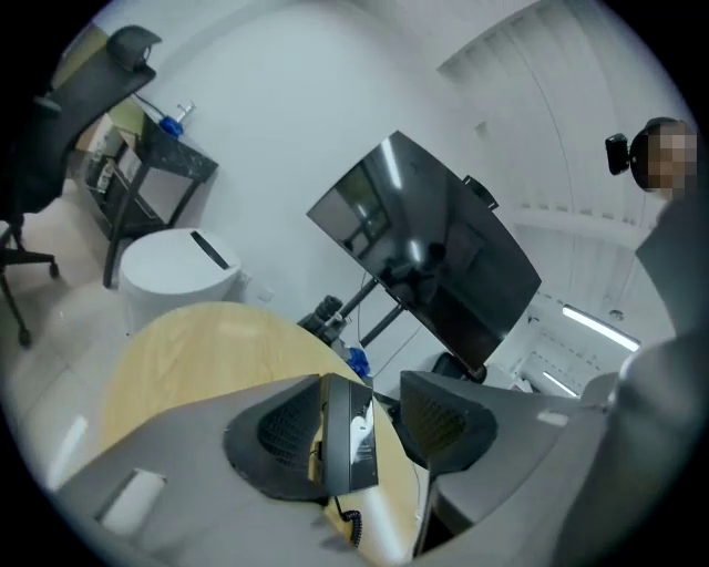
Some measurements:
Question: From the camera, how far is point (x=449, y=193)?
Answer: 68.8 cm.

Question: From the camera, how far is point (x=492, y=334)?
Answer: 69.5 cm.

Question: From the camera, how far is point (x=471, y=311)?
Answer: 70.8 cm.

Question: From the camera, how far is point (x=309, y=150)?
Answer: 78.3 cm.

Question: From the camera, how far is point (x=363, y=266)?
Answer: 74.5 cm.

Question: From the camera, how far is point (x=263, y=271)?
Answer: 95.8 cm.

